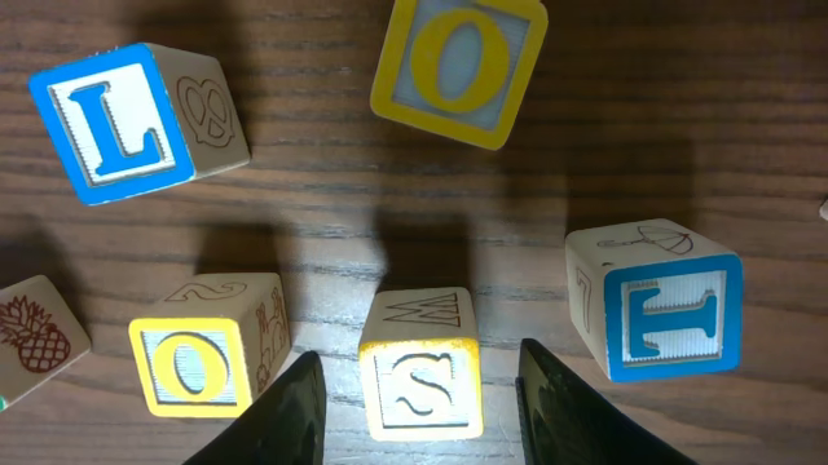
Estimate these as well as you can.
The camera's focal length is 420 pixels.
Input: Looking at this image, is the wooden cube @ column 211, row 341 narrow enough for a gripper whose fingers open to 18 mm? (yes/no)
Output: no
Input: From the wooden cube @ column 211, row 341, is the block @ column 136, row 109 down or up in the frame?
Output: up
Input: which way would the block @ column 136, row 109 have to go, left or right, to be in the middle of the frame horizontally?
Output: right
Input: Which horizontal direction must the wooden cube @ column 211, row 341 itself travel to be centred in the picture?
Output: right
